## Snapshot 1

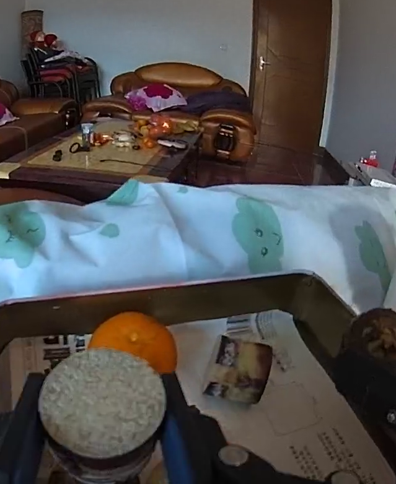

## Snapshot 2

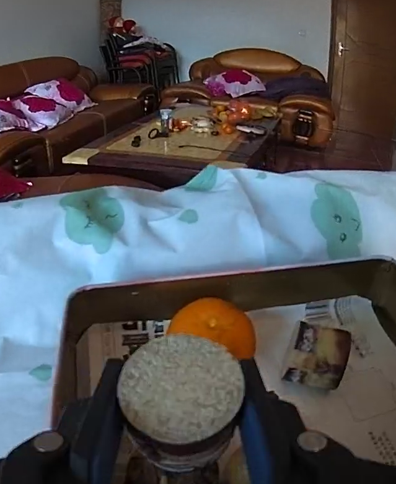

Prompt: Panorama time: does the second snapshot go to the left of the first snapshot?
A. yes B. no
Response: A.

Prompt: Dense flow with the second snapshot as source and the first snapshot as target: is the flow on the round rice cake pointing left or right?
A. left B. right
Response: A.

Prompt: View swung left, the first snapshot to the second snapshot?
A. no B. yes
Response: B.

